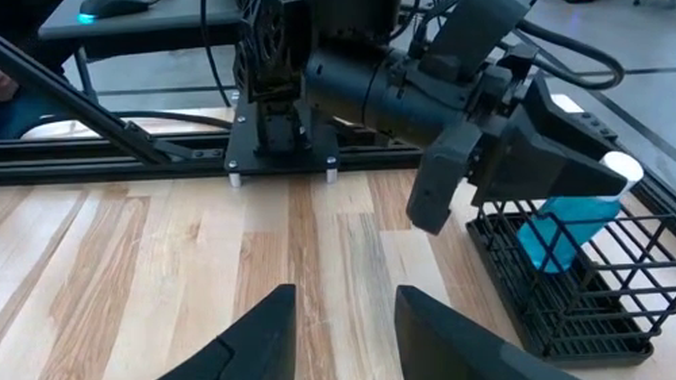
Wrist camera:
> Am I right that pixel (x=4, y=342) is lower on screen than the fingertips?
Yes.
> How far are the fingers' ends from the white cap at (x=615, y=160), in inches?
9.2 inches.
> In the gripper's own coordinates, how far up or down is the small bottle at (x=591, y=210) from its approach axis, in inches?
Down 1.4 inches.
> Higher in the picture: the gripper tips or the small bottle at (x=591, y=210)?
The small bottle at (x=591, y=210).
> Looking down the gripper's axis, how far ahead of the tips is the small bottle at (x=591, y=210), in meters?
0.177 meters.
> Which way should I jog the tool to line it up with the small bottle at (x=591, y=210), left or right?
Right.
